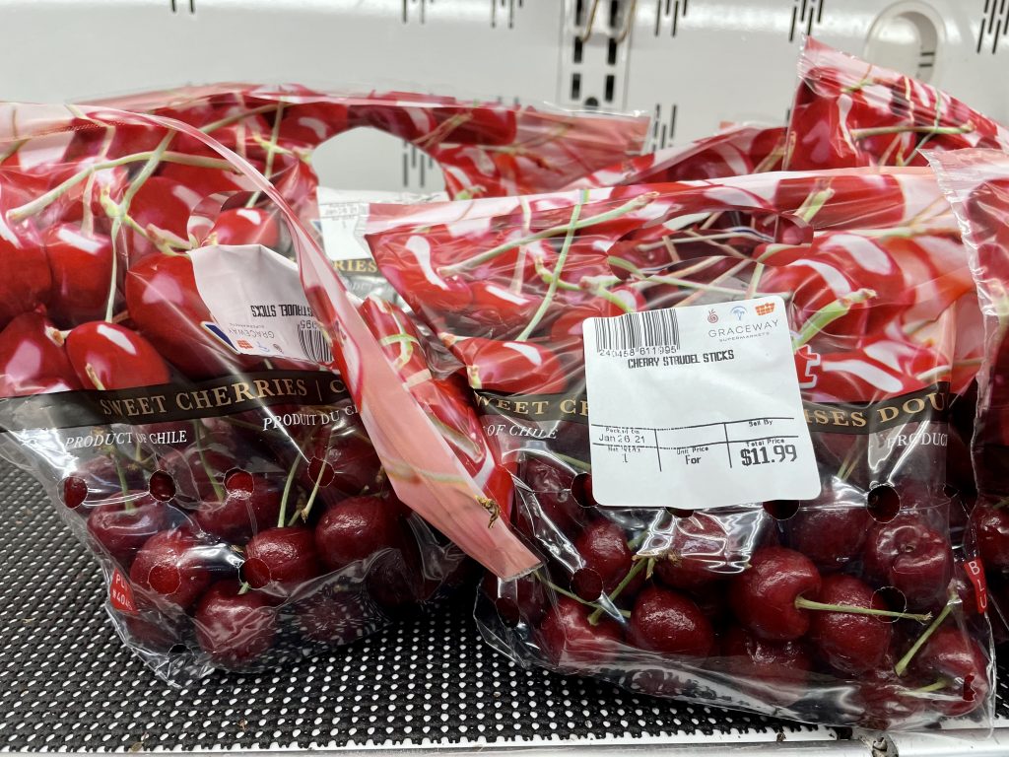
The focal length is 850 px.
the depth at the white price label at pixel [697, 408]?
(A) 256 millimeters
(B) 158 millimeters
A
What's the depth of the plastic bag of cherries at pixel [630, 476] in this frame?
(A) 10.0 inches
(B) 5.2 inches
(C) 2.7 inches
A
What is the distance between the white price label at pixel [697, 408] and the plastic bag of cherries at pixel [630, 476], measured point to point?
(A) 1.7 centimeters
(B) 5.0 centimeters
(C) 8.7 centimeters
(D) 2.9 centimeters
D
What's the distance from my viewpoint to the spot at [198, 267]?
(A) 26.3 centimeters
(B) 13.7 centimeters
A
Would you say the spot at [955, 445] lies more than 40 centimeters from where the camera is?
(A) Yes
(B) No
B
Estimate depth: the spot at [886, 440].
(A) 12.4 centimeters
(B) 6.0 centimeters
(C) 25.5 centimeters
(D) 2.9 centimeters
C
